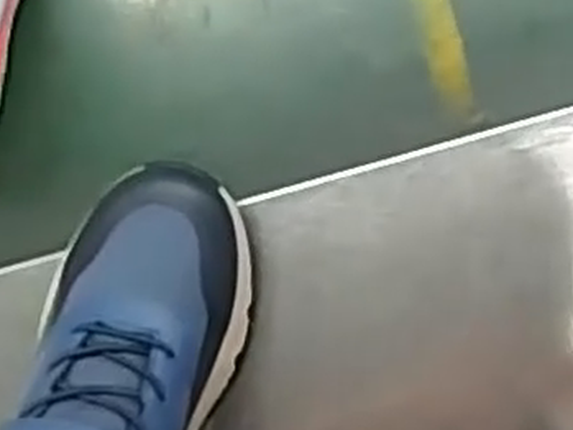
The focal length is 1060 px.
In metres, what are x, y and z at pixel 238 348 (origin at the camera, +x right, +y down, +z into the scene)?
(-0.020, 0.061, 0.507)

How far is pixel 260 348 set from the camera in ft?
1.712

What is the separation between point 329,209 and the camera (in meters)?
0.509

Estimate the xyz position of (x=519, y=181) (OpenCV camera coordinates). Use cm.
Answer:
(11.2, -1.6, 50.0)

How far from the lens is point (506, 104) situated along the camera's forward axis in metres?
0.517

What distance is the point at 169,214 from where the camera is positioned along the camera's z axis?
0.481 meters

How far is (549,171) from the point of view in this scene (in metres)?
0.497

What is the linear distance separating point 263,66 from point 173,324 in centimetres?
15.5

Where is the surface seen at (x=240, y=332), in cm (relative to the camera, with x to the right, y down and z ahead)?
(-1.9, 5.3, 50.4)

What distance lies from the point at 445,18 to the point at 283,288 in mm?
157

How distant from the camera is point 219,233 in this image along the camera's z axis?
487 millimetres

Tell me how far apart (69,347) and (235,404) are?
9.8 cm

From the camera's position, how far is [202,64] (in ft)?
1.831

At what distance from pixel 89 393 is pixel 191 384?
4.2 centimetres

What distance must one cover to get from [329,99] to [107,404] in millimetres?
190

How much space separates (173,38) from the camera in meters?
0.556

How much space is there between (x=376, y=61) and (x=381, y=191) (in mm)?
75

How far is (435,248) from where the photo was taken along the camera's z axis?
1.659ft
